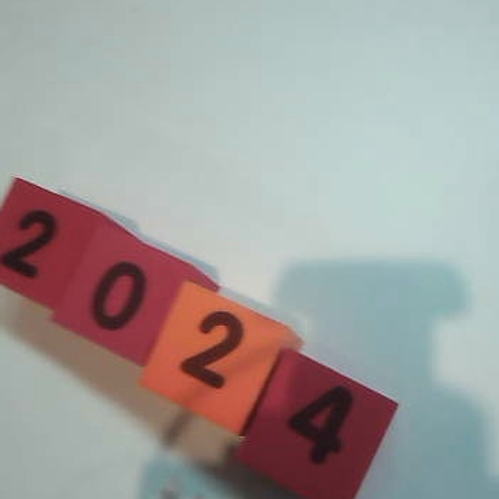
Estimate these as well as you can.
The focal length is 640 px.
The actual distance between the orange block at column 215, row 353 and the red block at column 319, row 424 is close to 5.2 cm.
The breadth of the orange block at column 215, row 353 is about 5.0 cm.
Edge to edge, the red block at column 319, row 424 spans 4.9 cm.
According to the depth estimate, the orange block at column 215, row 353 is 27.4 cm from the camera.
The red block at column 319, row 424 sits 26.0 cm from the camera.
